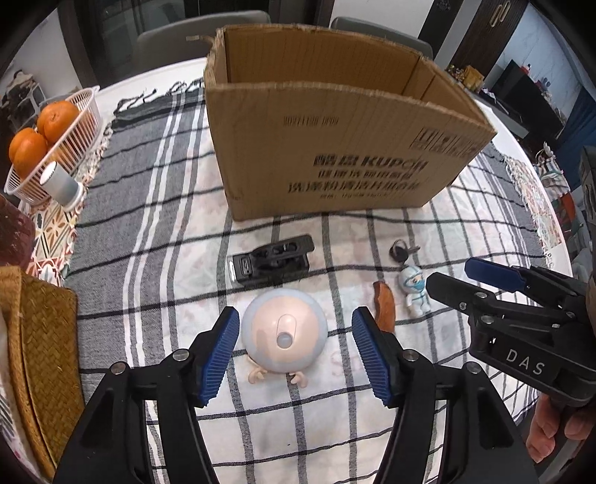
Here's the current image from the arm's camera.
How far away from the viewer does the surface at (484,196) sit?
30.0 cm

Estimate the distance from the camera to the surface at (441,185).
20.6 cm

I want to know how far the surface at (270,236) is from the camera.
22.8 cm

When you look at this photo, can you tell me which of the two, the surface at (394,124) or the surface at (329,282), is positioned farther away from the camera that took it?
the surface at (329,282)

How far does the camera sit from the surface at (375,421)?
17.3 cm

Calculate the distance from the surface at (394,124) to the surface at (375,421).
25.8 cm

